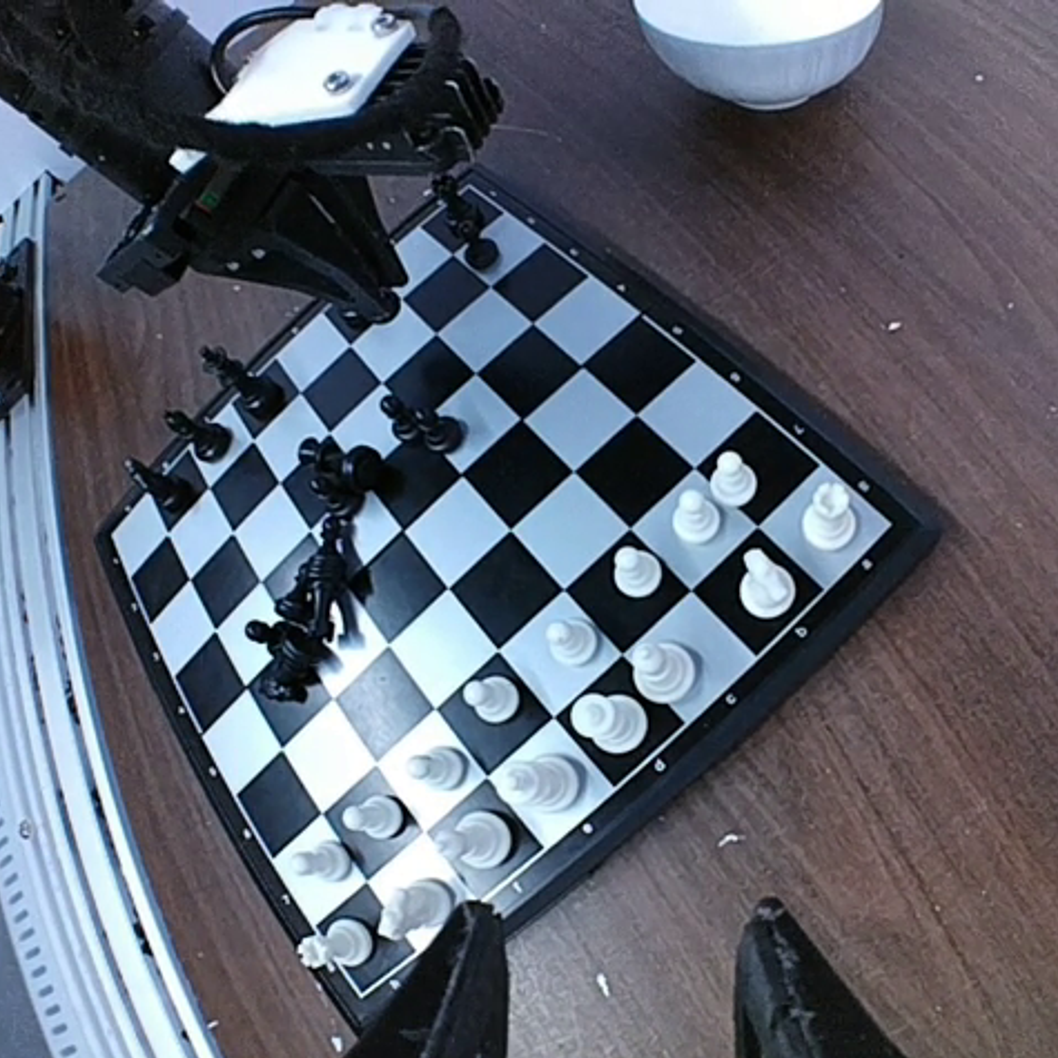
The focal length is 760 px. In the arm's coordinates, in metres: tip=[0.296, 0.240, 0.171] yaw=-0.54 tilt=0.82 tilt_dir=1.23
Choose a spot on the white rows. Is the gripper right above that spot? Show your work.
White rows: at (595, 711)
Going straight down, the gripper lands at: (717, 862)
Error right in the image ≈ -0.034 m
Error up in the image ≈ 0.052 m
Image right, in the arm's axes = (cos(yaw), sin(yaw)) = (cos(-0.54), sin(-0.54)) = (0.858, -0.514)
Image up, in the arm's axes = (-sin(yaw), cos(yaw)) = (0.514, 0.858)
Move = error right × image right + error up × image up = -0.034 × (0.858, -0.514) + 0.052 × (0.514, 0.858) = (-0.002, 0.062) m
New position = tip + move = (0.296, 0.240) + (-0.002, 0.062) = (0.294, 0.302) m
Length of the move = √((-0.002)² + 0.062²) = 0.062 m
Lined up (within 0.02 m)? 0.062 ≥ 0.02, so no
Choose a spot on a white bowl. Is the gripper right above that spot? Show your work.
White bowl: at (756, 34)
Going straight down, the gripper lands at: (717, 862)
Error right in the image ≈ 0.051 m
Error up in the image ≈ 0.315 m
Image right, in the arm's axes = (cos(yaw), sin(yaw)) = (cos(-0.54), sin(-0.54)) = (0.858, -0.514)
Image up, in the arm's axes = (-sin(yaw), cos(yaw)) = (0.514, 0.858)
Move = error right × image right + error up × image up = 0.051 × (0.858, -0.514) + 0.315 × (0.514, 0.858) = (0.206, 0.244) m
New position = tip + move = (0.296, 0.240) + (0.206, 0.244) = (0.502, 0.484) m
Length of the move = √(0.206² + 0.244²) = 0.319 m
Lined up (within 0.02 m)? 0.319 ≥ 0.02, so no
